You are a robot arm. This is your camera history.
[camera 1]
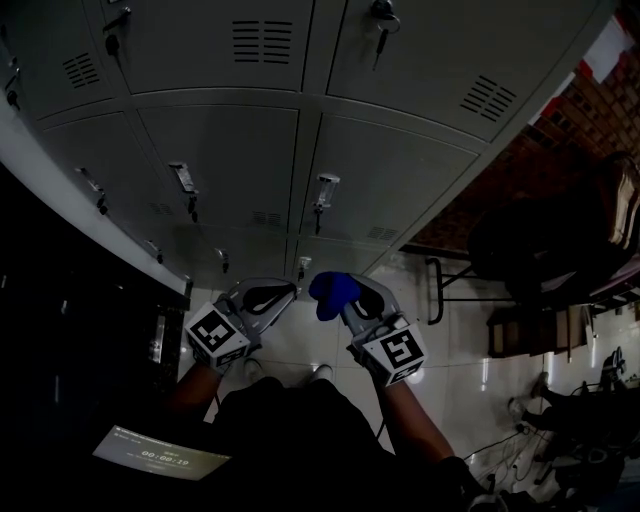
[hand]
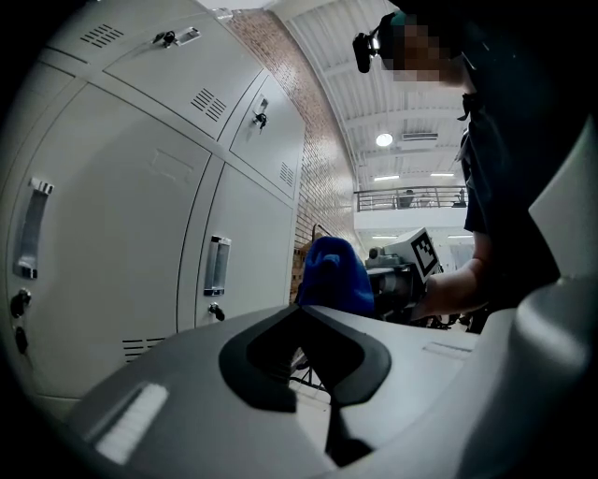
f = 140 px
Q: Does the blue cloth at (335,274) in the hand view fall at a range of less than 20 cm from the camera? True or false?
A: true
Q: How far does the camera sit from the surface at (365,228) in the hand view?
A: roughly 410 cm
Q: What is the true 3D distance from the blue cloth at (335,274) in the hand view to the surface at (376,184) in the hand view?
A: roughly 555 cm
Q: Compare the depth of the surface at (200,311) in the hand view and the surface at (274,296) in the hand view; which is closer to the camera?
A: the surface at (200,311) in the hand view
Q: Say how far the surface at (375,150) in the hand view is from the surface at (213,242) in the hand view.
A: roughly 527 cm
